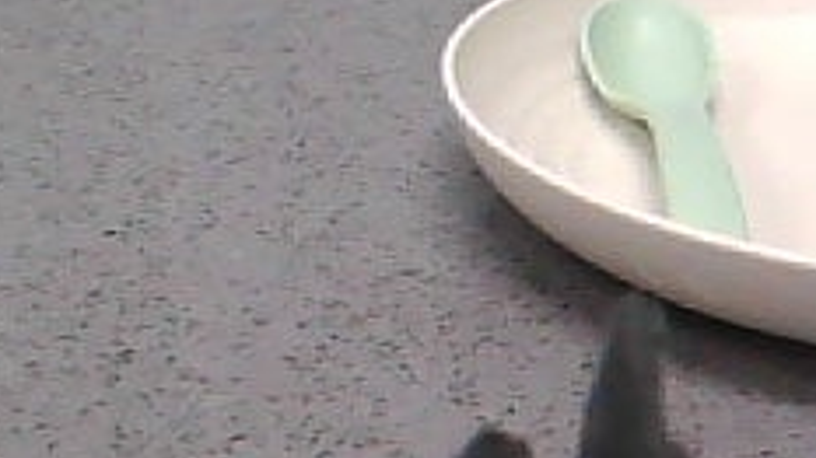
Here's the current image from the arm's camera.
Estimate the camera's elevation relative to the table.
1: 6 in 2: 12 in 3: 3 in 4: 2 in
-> 1
